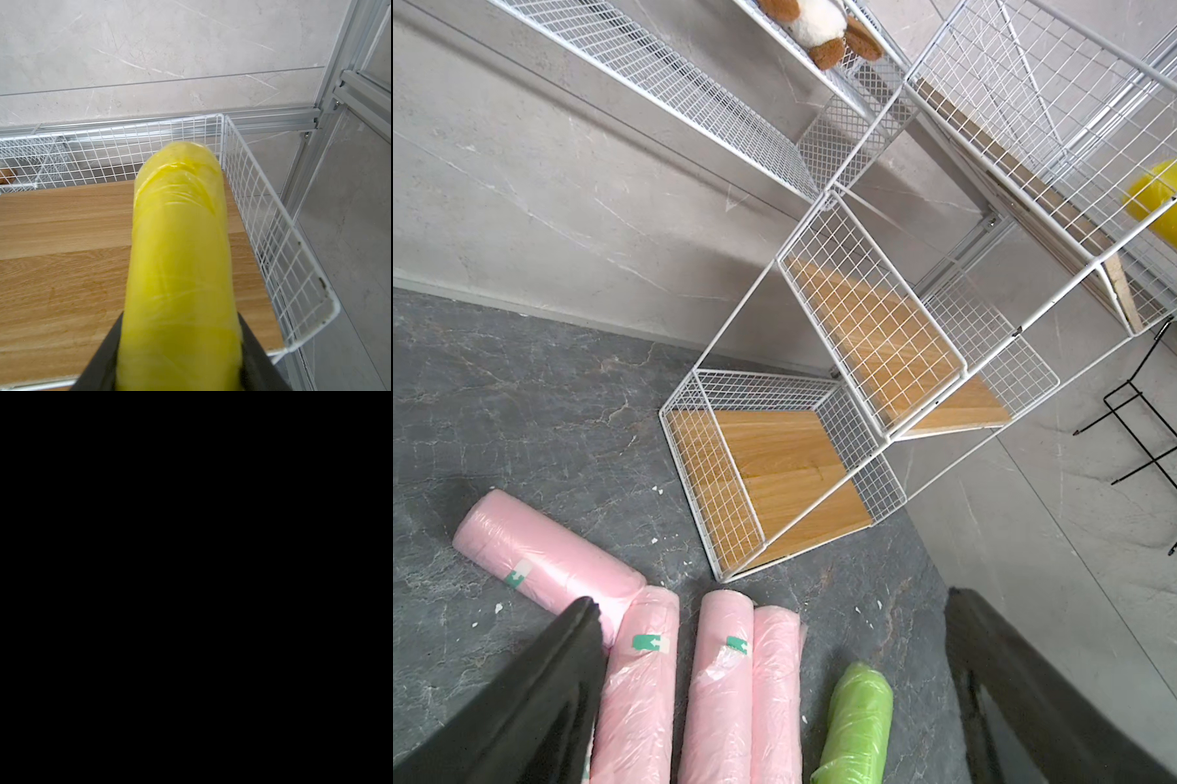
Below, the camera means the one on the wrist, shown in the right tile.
Prompt: Up or down, going by the wrist camera, to point the end effector at the pink rolls at (714, 684)?
Response: Down.

Prompt: How much lateral travel brings the tool tip in line with the pink rolls at (714, 684)?
Response: 48 millimeters to the left.

Prompt: Please estimate how far the pink rolls at (714, 684) lies ahead of the gripper tips along its pointing axis.
Response: 138 millimeters.

